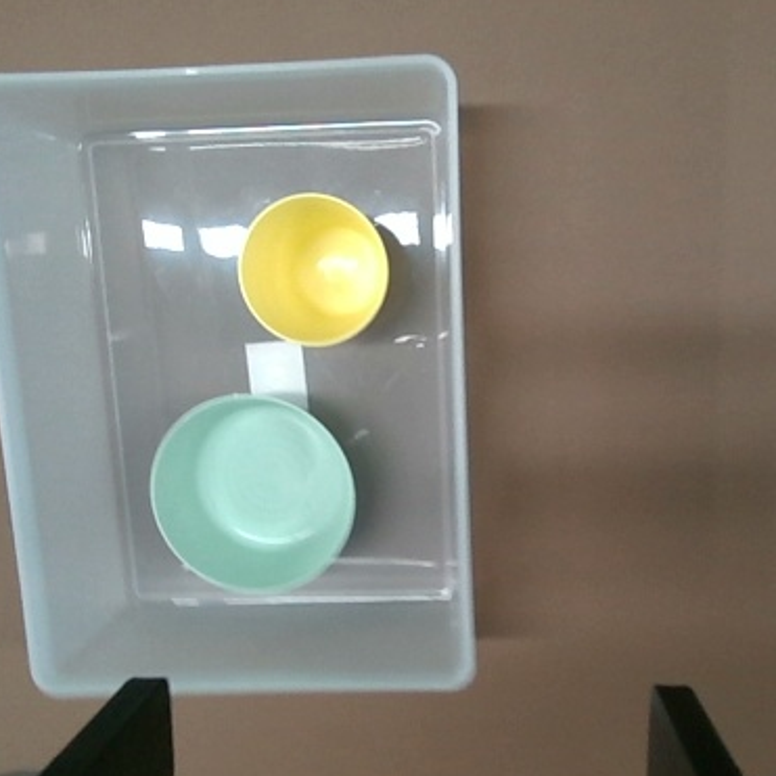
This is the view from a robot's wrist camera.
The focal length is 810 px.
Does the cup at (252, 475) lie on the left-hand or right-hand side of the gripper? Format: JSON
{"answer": "left"}
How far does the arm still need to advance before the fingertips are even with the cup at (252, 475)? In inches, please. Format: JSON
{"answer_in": 13.9}
